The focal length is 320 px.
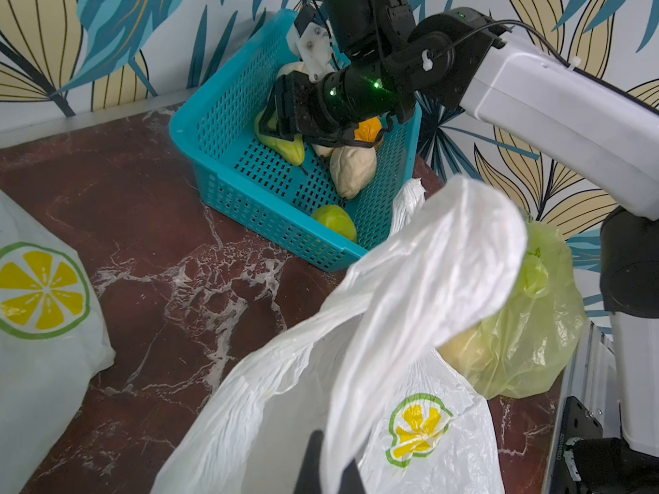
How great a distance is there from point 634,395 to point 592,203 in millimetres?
358

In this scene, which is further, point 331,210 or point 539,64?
point 331,210

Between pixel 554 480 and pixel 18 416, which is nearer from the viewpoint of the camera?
pixel 18 416

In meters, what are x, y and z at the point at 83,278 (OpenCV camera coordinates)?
(-0.196, 0.024, 0.256)

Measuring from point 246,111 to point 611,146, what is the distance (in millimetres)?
412

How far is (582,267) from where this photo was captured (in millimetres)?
642

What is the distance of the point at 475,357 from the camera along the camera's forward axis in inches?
15.45

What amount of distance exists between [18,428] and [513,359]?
0.450 metres

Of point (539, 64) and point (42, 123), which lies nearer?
point (539, 64)

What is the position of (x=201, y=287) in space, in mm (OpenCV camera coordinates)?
(-141, 42, 356)

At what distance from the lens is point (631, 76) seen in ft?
1.605

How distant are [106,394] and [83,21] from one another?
356 millimetres

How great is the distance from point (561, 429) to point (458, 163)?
483mm

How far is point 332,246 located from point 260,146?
237 millimetres

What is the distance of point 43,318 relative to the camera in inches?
8.65

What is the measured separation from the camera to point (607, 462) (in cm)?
41.4

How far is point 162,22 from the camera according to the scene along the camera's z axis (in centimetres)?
41.2

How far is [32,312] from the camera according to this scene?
0.705ft

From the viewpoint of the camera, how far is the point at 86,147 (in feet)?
1.224

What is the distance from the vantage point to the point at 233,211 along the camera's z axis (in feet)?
1.273

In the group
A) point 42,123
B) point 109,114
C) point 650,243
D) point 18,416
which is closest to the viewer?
point 18,416

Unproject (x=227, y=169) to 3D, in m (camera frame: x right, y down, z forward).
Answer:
(-0.098, -0.069, 0.314)

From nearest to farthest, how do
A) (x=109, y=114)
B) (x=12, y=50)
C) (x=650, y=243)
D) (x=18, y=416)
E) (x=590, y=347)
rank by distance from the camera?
(x=18, y=416) < (x=650, y=243) < (x=12, y=50) < (x=109, y=114) < (x=590, y=347)
